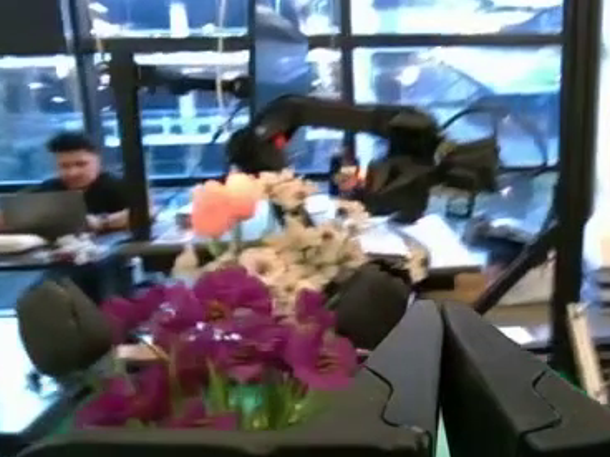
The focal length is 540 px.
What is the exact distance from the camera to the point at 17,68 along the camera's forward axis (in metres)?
3.400

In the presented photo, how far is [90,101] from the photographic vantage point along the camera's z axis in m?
3.408

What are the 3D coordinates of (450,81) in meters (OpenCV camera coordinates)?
(0.959, -0.969, 3.441)

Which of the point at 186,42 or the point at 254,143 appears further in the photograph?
the point at 186,42

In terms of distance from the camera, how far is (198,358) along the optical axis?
264mm

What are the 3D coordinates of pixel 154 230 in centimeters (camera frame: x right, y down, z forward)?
(-33.1, 0.6, 128.8)

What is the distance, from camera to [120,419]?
0.257 meters

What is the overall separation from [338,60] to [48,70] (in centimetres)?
169.5

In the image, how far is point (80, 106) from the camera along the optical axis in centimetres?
342.0

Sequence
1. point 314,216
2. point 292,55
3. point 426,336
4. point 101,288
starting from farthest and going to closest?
point 101,288 → point 292,55 → point 314,216 → point 426,336

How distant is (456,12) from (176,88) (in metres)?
2.647

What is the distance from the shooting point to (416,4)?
11.010 ft

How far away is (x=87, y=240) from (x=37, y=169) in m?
1.445

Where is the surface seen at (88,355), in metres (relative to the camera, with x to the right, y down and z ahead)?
(-0.100, 0.060, 0.272)

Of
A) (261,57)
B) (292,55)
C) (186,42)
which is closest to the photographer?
(261,57)

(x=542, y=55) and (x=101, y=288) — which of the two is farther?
(x=542, y=55)

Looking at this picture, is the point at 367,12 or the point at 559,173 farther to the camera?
the point at 367,12

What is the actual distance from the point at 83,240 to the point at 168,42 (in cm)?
156.6

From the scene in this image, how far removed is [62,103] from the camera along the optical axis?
3.423m

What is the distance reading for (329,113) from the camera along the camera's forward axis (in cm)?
74.5

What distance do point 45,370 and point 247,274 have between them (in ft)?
0.332

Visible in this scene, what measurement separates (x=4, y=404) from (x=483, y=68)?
3.232 m

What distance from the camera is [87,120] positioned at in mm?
3432
